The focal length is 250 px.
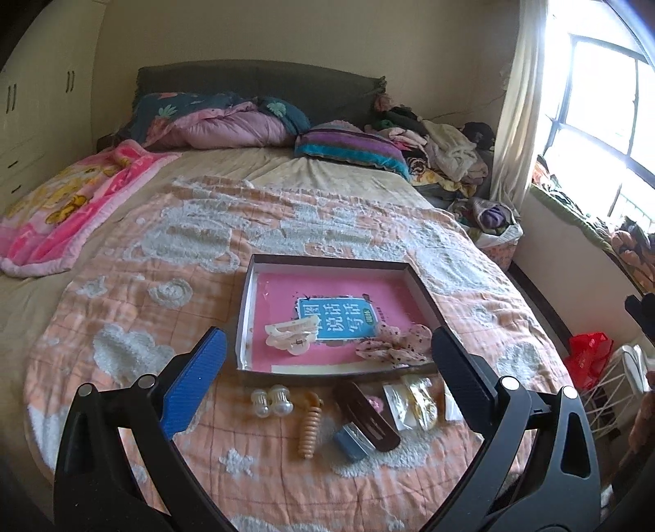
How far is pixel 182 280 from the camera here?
0.375 meters

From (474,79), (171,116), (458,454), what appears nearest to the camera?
(458,454)

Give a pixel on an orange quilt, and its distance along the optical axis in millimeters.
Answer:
[135,312], 300 millimeters

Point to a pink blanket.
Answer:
(70, 205)

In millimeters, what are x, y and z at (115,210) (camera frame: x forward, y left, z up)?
(511, 591, 142)

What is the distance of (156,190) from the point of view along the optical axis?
644 millimetres

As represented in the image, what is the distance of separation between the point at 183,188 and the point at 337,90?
1651mm

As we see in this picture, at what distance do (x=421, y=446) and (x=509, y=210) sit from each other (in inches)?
68.80

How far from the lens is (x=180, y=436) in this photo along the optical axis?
18.9 centimetres

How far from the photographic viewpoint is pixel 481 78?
1.521 m

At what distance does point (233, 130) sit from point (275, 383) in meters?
1.231

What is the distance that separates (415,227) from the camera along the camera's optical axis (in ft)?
2.417

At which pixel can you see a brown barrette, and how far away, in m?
(367,415), 0.238 m

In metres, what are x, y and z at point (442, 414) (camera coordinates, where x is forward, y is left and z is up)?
(0.266, -0.155, -0.206)

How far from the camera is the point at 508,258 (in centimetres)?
140.8

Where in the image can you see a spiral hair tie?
[309,426]

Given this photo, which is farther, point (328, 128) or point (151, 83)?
point (151, 83)

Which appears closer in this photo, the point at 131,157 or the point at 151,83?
the point at 131,157

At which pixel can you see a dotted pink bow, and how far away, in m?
[394, 347], 0.328 m

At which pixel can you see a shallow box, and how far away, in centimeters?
(246, 312), 33.7 centimeters

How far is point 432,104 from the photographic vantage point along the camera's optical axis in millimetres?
1880

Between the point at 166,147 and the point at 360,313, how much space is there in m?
1.261

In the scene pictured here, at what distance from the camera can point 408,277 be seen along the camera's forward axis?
0.473 meters
